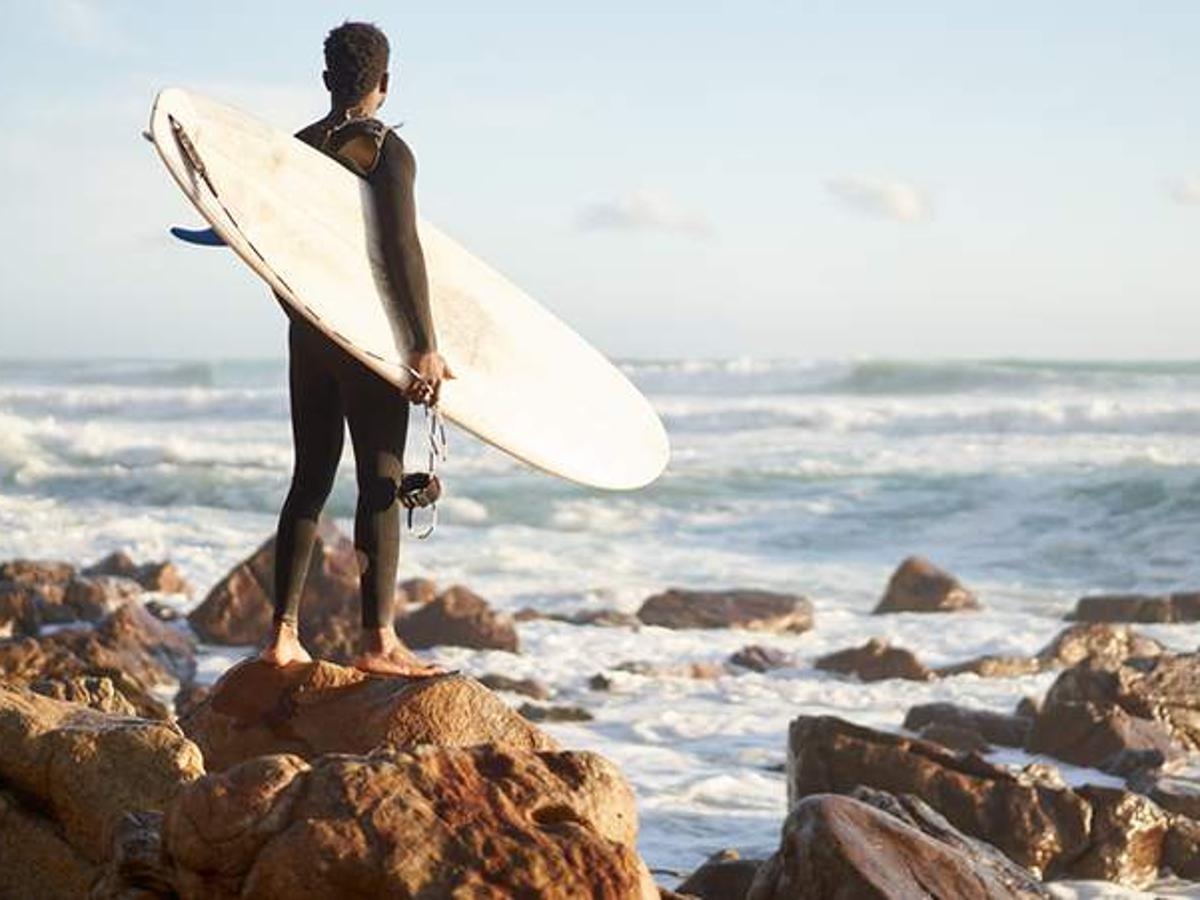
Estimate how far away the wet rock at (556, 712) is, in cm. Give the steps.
Opposite edges: (518, 711), (593, 715)
Physical span ≈ 39.2 cm
Span in pixels = √((593 - 518)² + (715 - 711)²) = 75 px
Focal length ≈ 1800 px
Distance = focal length × physical span / span in pixels = 1800 × 39.2 / 75 = 940.8 cm
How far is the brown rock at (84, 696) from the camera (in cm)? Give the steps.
Opposite edges: (29, 687), (140, 715)
Physical span ≈ 34.2 cm
Span in pixels = √((140 - 29)² + (715 - 687)²) = 114 px
Distance = focal length × physical span / span in pixels = 1800 × 34.2 / 114 = 540.0 cm
